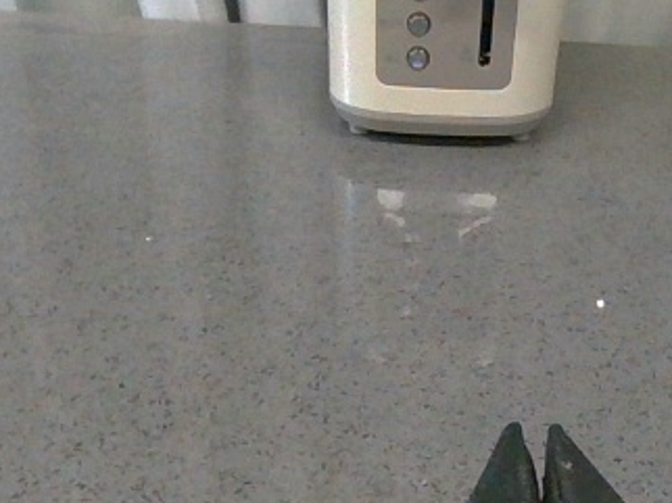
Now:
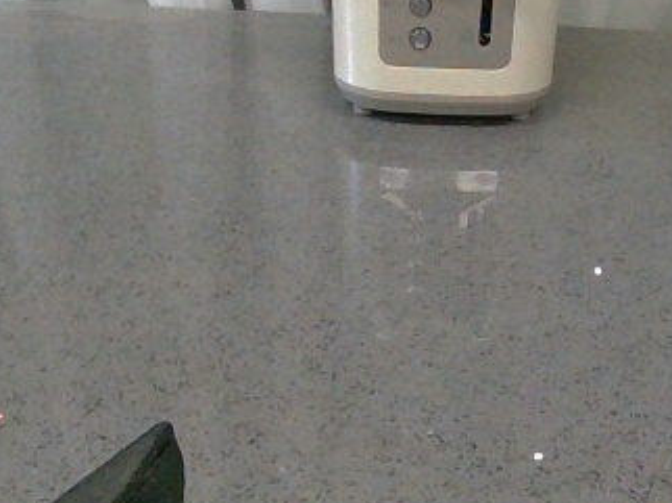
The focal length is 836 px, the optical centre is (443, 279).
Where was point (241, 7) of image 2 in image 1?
[236, 20]
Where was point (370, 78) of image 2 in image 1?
[366, 98]
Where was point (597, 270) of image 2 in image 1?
[600, 302]
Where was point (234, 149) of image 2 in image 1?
[226, 170]
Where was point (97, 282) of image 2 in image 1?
[80, 314]
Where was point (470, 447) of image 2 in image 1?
[467, 498]
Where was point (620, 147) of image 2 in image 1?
[623, 169]
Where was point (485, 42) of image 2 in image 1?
[484, 62]
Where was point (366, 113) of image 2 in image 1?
[362, 133]
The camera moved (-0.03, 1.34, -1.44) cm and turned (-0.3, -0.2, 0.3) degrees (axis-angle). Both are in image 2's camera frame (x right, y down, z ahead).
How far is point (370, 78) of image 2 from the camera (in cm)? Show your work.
Same point in image 1: (366, 98)
Lens distortion: small
Without the rotation = (366, 98) rotated by (0.3, 0.2, -0.3) degrees = (368, 94)
Shift in y = 94 - 78 = 16 px
Pixels from centre = 94 - 279 = -185 px
Depth = (focal length * move down - pixels from centre * move ahead) / shift = (836 * 1.34 - (-185) * (-1.44)) / 16 = (1120.24 - 266.4) / 16 = 853.84 / 16 = 53.4 cm
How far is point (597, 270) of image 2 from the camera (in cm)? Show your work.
Same point in image 1: (600, 302)
Lens distortion: small
Without the rotation = (600, 302) rotated by (0.3, 0.2, -0.3) degrees = (603, 297)
Shift in y = 297 - 270 = 27 px
Pixels from centre = 297 - 279 = 18 px
Depth = (focal length * move down - pixels from centre * move ahead) / shift = (836 * 1.34 - 18 * (-1.44)) / 27 = (1120.24 - (-25.92)) / 27 = 1146.16 / 27 = 42.5 cm
